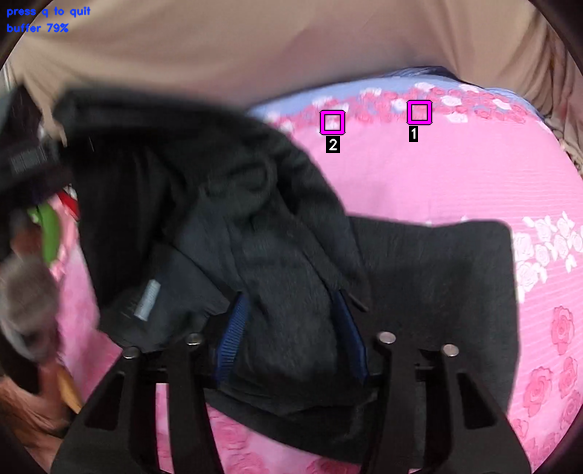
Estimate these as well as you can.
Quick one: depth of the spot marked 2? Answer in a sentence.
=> Relative to the camera, the spot marked 2 sits at a depth of 29.2 cm.
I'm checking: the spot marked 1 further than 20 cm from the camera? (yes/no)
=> yes
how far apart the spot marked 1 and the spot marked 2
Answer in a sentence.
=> The distance of the spot marked 1 from the spot marked 2 is about 13.2 cm.
